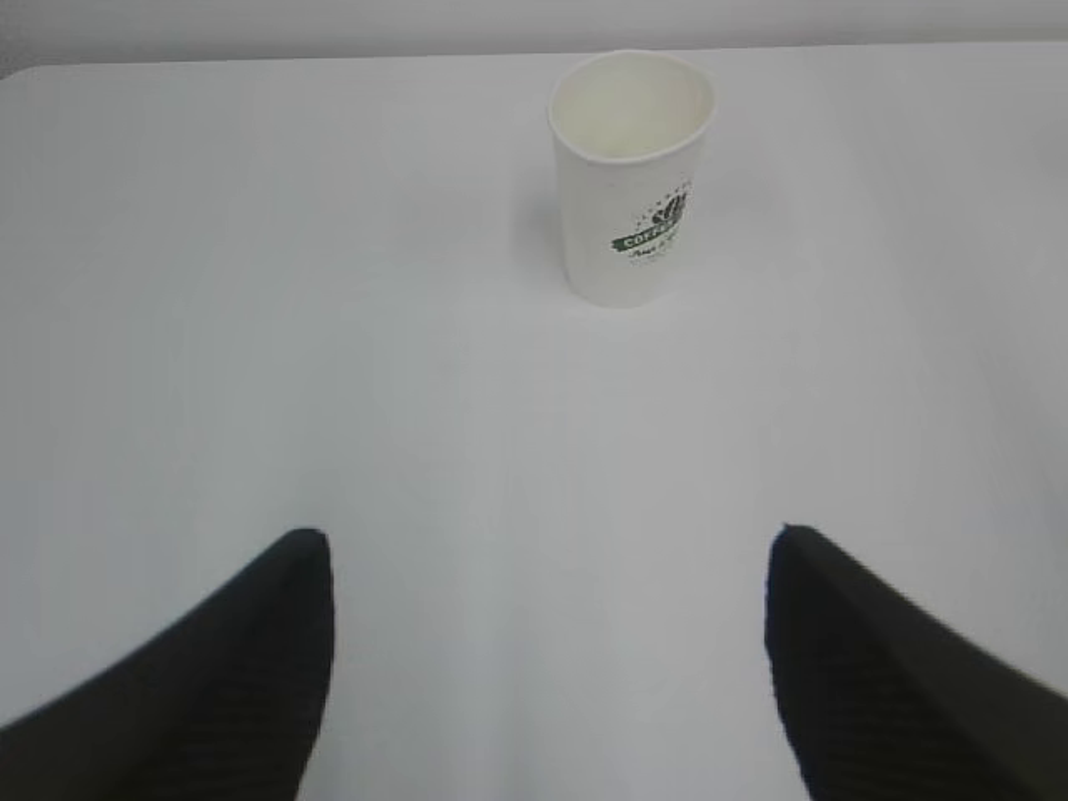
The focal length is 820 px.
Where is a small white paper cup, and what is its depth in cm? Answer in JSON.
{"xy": [631, 176], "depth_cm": 37.9}
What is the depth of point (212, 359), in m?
0.450
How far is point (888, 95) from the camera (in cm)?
58.7
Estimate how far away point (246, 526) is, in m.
0.387
